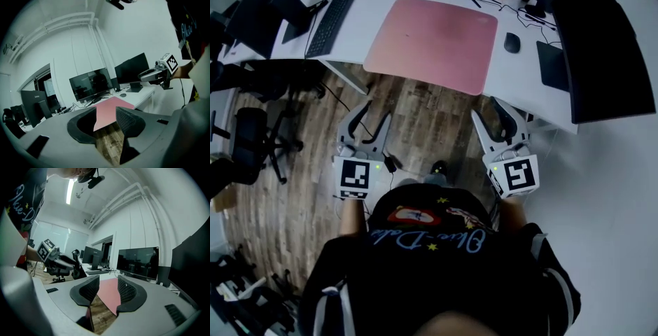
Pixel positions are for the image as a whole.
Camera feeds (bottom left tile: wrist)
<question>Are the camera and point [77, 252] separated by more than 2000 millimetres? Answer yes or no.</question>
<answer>no</answer>
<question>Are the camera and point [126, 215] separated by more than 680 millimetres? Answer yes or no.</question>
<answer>yes</answer>
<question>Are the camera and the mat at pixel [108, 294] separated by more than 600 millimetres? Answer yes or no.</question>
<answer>no</answer>
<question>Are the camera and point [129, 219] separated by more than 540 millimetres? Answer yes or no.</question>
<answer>yes</answer>
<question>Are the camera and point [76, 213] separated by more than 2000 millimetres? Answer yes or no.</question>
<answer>yes</answer>
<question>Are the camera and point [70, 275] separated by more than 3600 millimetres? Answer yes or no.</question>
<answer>no</answer>
